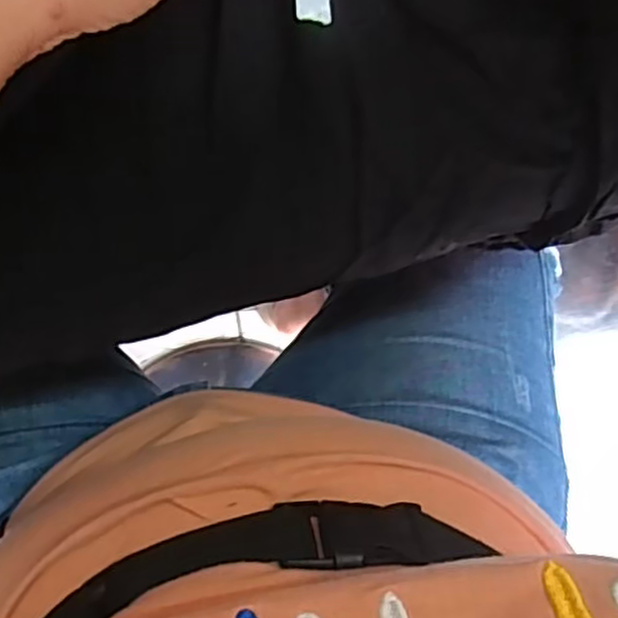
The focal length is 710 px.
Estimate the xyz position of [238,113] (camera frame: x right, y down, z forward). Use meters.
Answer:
(-0.025, -0.068, 0.246)

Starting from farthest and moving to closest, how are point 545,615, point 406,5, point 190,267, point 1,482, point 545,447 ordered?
1. point 545,447
2. point 1,482
3. point 190,267
4. point 406,5
5. point 545,615

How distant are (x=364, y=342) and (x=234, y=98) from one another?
0.830 feet

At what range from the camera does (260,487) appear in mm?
267

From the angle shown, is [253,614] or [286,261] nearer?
[253,614]

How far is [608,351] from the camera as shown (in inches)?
48.53

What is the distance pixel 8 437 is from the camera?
0.39 meters

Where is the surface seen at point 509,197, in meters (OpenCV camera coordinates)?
(0.080, -0.045, 0.291)

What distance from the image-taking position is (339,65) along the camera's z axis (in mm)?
244

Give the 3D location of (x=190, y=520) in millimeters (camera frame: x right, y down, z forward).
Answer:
(-44, 78, 259)

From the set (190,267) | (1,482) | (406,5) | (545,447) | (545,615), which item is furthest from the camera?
(545,447)

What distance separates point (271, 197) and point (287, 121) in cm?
2.9

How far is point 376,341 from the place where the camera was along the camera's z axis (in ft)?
1.53

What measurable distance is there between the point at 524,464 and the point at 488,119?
24.4 cm

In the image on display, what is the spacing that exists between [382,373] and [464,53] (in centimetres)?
23.3

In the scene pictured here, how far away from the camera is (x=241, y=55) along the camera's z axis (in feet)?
0.77

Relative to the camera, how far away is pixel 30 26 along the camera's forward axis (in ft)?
0.53

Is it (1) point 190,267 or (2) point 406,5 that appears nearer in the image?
(2) point 406,5

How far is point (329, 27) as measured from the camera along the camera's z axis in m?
0.24

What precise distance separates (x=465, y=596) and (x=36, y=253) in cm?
18.8

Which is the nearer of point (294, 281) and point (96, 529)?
point (96, 529)

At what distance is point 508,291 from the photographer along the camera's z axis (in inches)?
19.21

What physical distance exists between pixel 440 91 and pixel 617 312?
2.719ft
